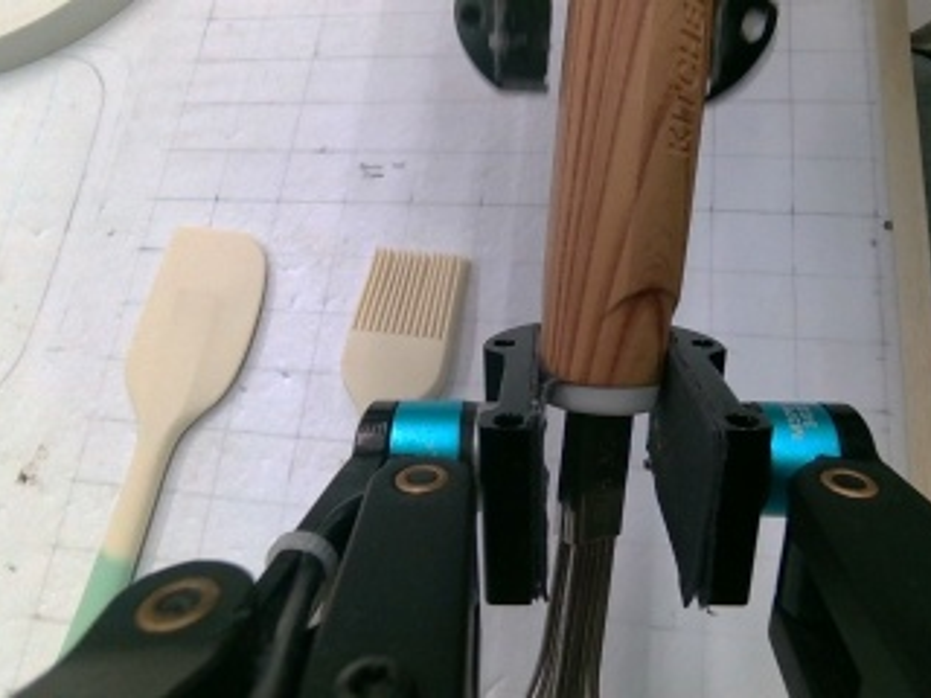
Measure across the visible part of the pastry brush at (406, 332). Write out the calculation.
Actual size: about 3.1 cm
Edge pixels: (354, 319), (453, 344)
Apparent size = sqrt((453 - 354)^2 + (344 - 319)^2) = 102 px
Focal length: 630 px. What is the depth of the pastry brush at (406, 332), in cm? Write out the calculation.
Distance = focal length * actual size / apparent size = 630 * 3.1 / 102 = 19.1 cm
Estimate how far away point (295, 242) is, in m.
0.21
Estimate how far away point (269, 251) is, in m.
0.21
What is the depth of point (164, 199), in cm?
22.1
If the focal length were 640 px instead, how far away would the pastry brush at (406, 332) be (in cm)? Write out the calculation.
Distance = focal length * actual size / apparent size = 640 * 3.1 / 102 = 19.5 cm
